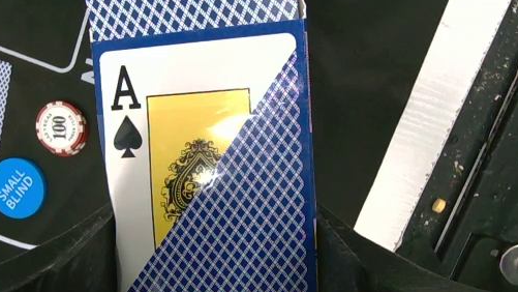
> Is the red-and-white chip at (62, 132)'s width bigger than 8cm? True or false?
false
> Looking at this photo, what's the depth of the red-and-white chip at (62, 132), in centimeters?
31.6
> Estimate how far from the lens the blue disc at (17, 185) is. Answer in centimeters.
33.4
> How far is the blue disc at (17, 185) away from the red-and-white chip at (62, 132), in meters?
0.066
